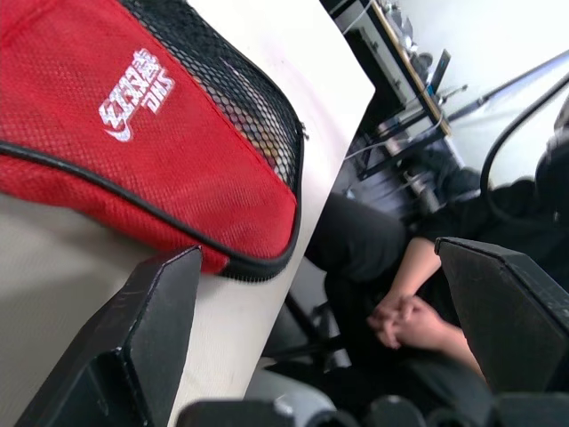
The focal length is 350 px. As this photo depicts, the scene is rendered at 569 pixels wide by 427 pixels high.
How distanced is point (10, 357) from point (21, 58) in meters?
0.09

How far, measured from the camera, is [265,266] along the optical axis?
0.15 m

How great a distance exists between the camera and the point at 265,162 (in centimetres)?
18.0

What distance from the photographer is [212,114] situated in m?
0.16

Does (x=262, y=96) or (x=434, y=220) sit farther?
(x=434, y=220)

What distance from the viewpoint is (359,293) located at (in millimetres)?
797

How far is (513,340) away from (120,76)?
0.484ft

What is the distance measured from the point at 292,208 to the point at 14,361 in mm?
125

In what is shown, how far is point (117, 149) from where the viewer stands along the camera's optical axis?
0.12 m

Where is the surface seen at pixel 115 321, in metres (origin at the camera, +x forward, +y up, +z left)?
(0.064, -0.020, 0.031)

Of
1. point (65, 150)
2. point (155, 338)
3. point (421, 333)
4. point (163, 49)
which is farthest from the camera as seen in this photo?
point (421, 333)

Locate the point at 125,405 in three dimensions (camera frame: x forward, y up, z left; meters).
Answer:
(0.062, -0.034, 0.028)

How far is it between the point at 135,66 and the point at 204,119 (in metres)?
0.04

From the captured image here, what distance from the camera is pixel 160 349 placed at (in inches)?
2.84

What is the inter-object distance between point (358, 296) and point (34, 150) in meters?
0.77

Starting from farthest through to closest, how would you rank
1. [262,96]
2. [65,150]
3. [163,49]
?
[262,96] → [163,49] → [65,150]

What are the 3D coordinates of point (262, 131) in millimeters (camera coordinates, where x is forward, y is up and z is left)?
(194, 46, 12)

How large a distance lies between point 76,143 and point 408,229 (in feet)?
2.68

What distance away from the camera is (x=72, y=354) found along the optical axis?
59 millimetres

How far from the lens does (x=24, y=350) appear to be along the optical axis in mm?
89

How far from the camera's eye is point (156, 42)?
155mm

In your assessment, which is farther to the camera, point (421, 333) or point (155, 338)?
point (421, 333)

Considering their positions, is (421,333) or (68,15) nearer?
(68,15)
